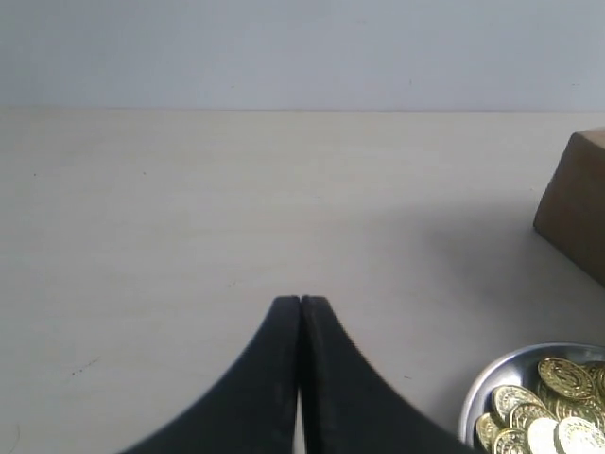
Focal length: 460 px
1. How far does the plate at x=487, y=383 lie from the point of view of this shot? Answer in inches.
11.5 inches.
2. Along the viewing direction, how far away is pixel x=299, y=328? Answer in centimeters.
9.7 centimeters.
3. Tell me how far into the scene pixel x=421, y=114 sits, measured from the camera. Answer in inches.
26.4 inches.
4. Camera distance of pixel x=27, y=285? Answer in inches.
14.4 inches.
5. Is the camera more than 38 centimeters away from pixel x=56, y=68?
Yes.
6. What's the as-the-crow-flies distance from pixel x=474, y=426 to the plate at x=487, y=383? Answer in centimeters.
3.0 centimeters.
